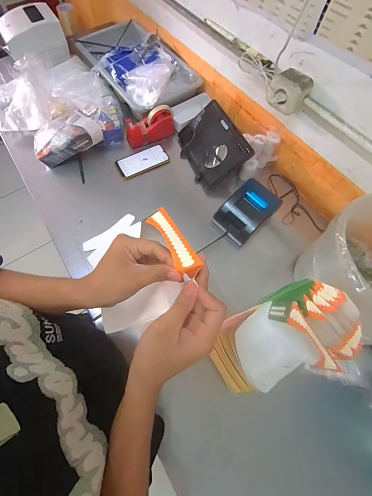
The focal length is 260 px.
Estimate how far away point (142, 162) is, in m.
0.839
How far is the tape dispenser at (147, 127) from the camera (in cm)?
85.3
